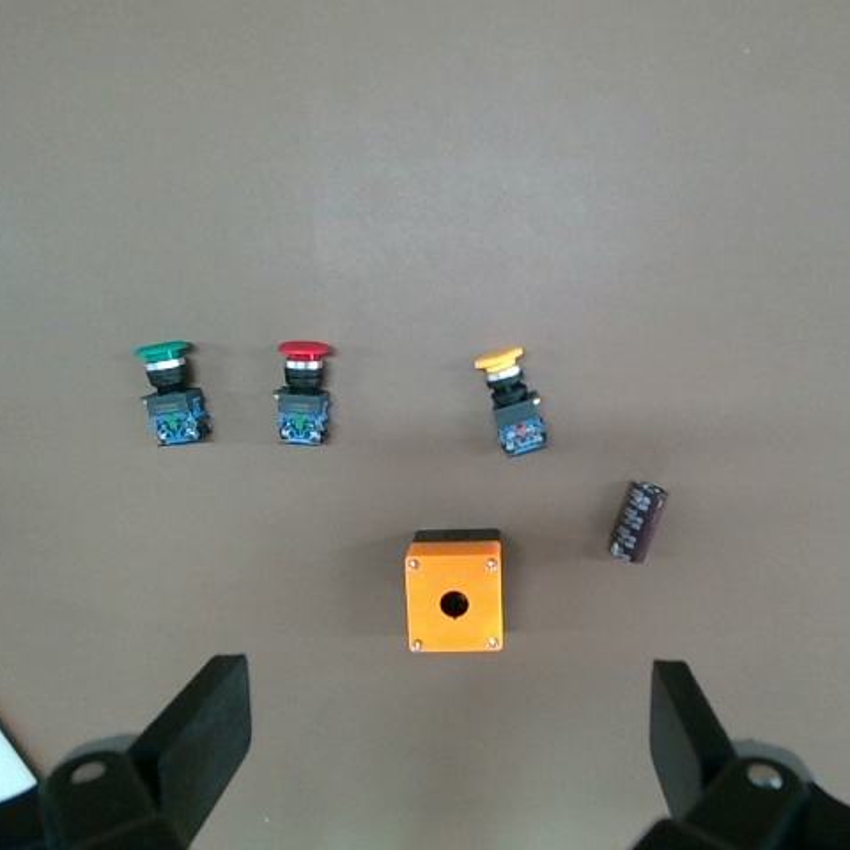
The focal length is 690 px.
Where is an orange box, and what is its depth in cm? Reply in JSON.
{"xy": [452, 567], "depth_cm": 51.4}
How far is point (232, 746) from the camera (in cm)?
14.0
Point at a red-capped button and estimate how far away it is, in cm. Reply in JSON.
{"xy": [298, 349], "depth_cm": 52.0}
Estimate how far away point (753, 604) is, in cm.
58.4
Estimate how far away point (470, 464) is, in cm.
56.1
